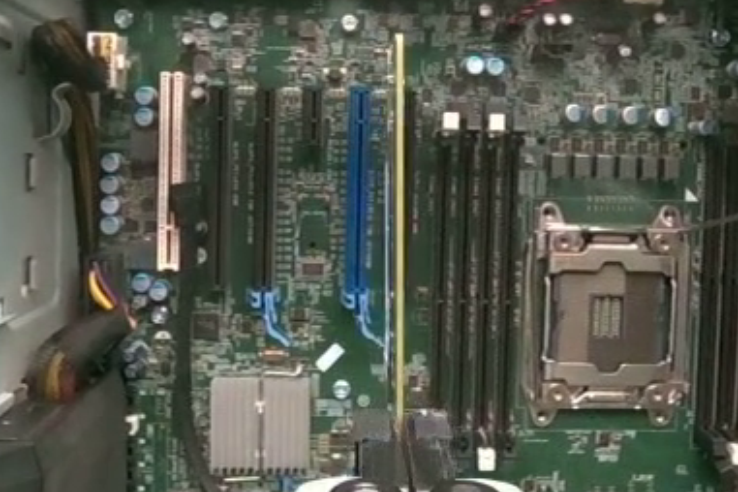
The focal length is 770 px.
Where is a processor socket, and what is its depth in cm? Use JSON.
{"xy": [609, 291], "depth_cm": 34.7}
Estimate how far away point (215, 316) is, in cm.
34.2
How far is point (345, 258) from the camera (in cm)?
33.9
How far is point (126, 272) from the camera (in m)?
0.340
